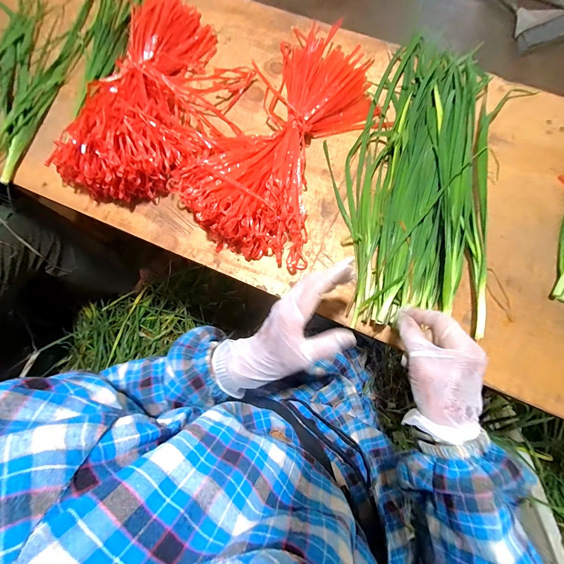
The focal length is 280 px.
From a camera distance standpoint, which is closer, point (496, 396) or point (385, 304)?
point (385, 304)

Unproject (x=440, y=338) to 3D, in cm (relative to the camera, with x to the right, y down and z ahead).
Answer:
(15.0, 5.3, 26.7)

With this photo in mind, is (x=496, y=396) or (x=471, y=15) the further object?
(x=471, y=15)

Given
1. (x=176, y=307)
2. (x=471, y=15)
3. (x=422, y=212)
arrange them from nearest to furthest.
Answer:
(x=422, y=212), (x=176, y=307), (x=471, y=15)

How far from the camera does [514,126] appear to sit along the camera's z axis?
42.6 cm

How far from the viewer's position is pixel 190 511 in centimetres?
15.2

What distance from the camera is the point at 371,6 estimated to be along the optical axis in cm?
119.2

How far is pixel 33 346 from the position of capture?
78.2cm

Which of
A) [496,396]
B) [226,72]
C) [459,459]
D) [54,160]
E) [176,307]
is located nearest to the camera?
[459,459]

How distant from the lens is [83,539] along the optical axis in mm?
120

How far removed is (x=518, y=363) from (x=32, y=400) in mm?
501

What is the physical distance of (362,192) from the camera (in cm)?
40.7

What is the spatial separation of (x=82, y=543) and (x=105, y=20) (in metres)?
0.706

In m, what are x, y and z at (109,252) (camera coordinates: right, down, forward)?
(-0.605, -0.105, 0.994)

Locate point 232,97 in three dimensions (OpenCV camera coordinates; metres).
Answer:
(-0.078, -0.296, 0.451)

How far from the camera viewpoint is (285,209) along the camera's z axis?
1.255 ft

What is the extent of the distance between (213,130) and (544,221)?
1.603 ft

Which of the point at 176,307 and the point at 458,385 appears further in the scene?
the point at 176,307

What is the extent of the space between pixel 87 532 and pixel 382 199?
1.336ft

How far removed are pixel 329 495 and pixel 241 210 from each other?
305 millimetres

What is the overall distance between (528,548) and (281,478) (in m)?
0.204

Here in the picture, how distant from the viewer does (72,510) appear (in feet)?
0.408

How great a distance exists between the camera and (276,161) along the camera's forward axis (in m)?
0.379
